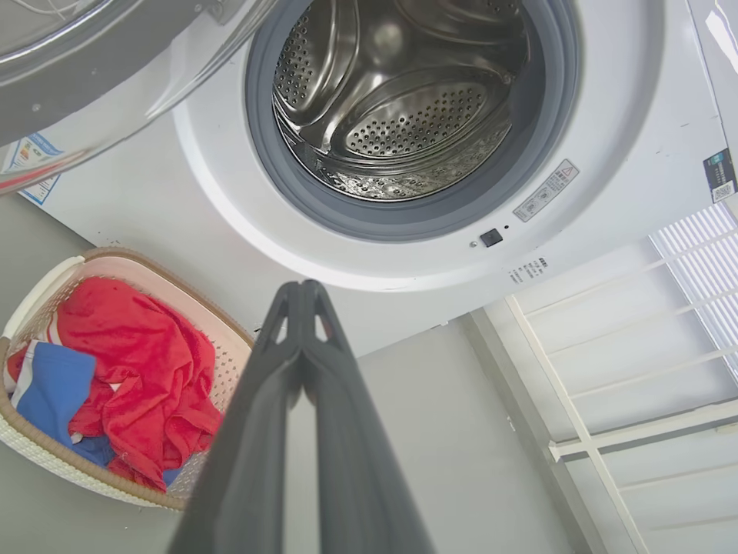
1. Depth reading at the point at (x=355, y=255)?
A) 21 inches B) 74 inches C) 39 inches
A
2. Tell me if the point at (x=593, y=465) is beyond 30 inches from the camera.
A) Yes B) No
A
3. From this vantage point, how far off is the point at (x=397, y=370)?
A) 76 inches B) 125 inches C) 46 inches
C
4. what is distance between the point at (x=574, y=206) and the point at (x=651, y=402)
A) 30 inches B) 64 inches
B
5. Does the point at (x=574, y=206) sit beyond the 40 inches mark from the camera?
A) No B) Yes
A
6. Tell me the distance from the viewpoint to the point at (x=66, y=357).
A) 13 inches B) 10 inches
A
7. Say which is more distant from the camera: the point at (x=533, y=177) or the point at (x=651, y=402).
A) the point at (x=651, y=402) B) the point at (x=533, y=177)
A
8. how far apart the point at (x=533, y=177) and the point at (x=355, y=255)
A) 5 inches B) 9 inches C) 17 inches
B
